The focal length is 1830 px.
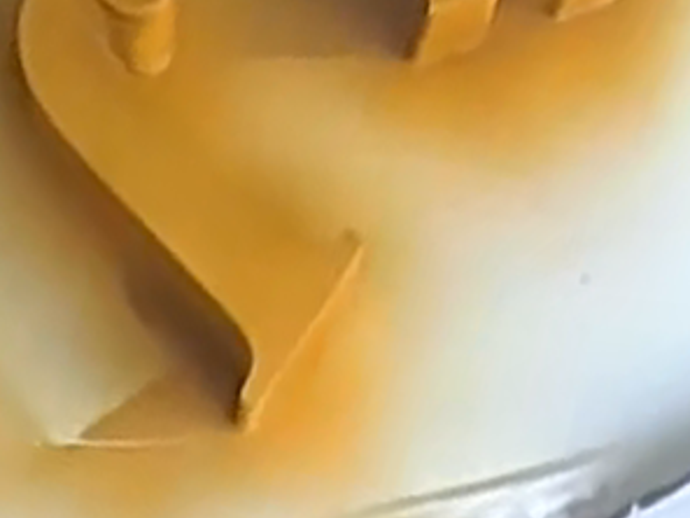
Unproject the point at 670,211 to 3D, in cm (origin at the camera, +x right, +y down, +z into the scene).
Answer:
(9.7, -1.4, 56.7)

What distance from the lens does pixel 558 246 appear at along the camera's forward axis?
563 millimetres

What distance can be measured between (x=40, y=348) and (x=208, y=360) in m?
0.050

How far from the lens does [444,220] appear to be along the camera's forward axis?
1.849 feet

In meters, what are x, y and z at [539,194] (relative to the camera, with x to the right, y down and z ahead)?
(0.059, -0.019, 0.570)

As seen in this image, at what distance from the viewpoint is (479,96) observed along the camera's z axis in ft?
1.900

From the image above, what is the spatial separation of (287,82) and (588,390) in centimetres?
13.1

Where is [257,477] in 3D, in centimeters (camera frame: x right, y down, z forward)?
(-2.5, 6.3, 53.0)

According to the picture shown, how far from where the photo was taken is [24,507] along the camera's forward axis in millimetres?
519

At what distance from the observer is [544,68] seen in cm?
58.4

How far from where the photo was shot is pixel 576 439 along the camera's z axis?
540mm

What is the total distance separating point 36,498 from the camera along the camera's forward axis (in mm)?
520

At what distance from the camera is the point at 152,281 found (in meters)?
0.545

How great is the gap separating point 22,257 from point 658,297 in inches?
7.47

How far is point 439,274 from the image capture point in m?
0.557
